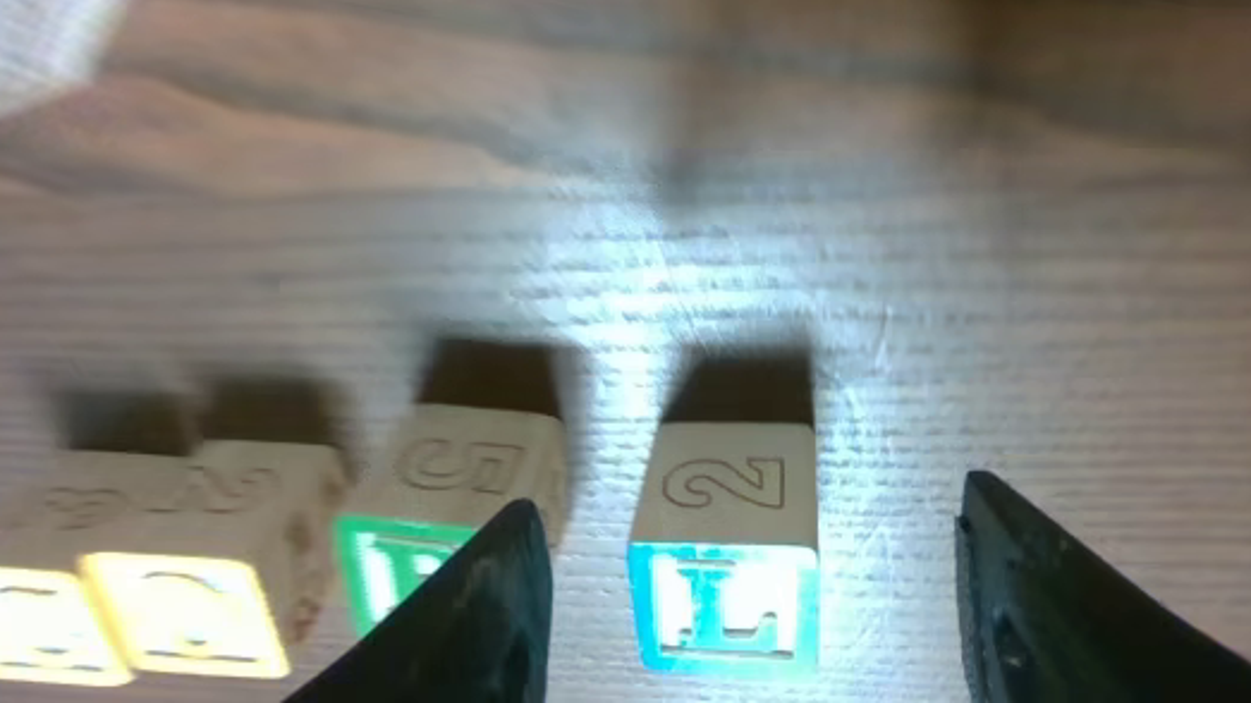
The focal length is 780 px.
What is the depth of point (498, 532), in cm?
8.4
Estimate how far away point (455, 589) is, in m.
0.072
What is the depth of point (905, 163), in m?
0.122
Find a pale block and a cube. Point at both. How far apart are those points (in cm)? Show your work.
Pale block: at (209, 572), depth ≈ 13.1 cm
Cube: at (725, 524), depth ≈ 12.3 cm
Offset across the image ≈ 8.9 cm
Depth offset = 13.1 - 12.3 = 0.8 cm
Straight-line distance = sqrt(offset across the image^2 + depth offset^2) = sqrt(8.9^2 + 0.8^2) = 8.9 cm
